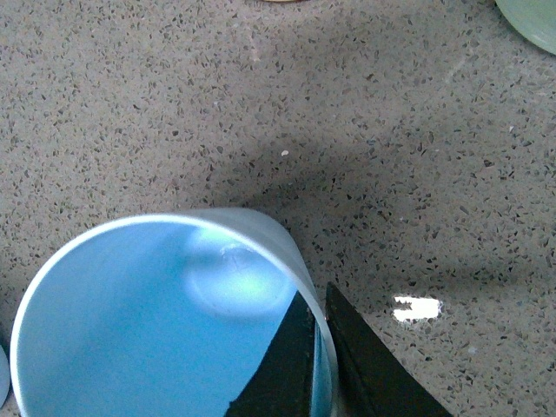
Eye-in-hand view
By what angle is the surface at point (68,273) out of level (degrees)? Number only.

90

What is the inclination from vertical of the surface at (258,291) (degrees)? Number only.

87

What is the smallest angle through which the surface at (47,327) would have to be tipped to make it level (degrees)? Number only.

89

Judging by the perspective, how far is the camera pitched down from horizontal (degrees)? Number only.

79

